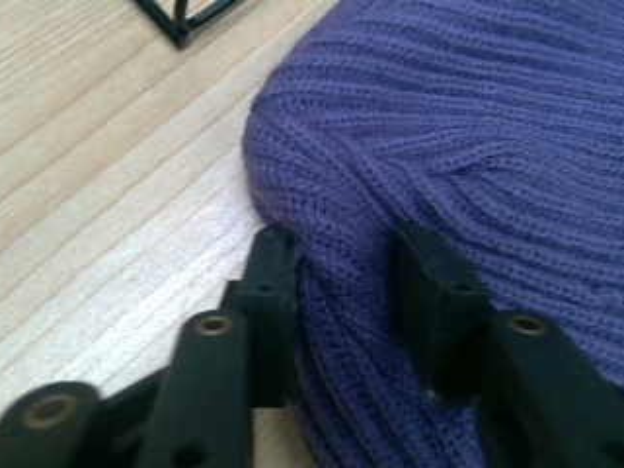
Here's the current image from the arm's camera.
The surface at (x=285, y=342) vs the surface at (x=511, y=84): is the first one farther from the camera?
Answer: No
What's the camera's distance to the surface at (x=406, y=351)? I need it in inches.
Answer: 3.6 in
Which of these is closer to the viewer: the surface at (x=504, y=363) or the surface at (x=367, y=170)?
Answer: The surface at (x=504, y=363)
The surface at (x=71, y=332) is how far from the camera? I need it in inches.
Answer: 4.1 in
i need the depth for the surface at (x=180, y=51)
I need it in inches.
Answer: 4.8 in
Can you measure the surface at (x=180, y=51) to the surface at (x=367, y=170)? I need it in inches.
Answer: 2.7 in
Between the surface at (x=71, y=332) and the surface at (x=504, y=363), what's the distance? I need it in inches.
Answer: 3.9 in
